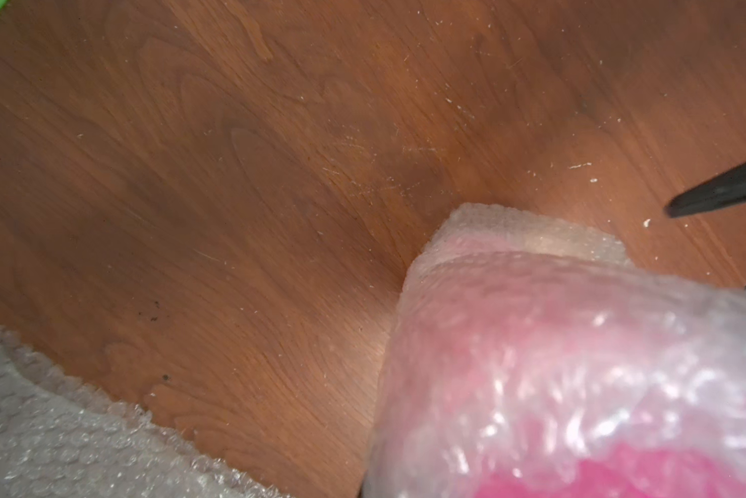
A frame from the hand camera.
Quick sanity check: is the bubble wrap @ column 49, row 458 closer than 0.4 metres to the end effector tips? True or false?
True
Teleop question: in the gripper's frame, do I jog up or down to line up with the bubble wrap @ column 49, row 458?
Down
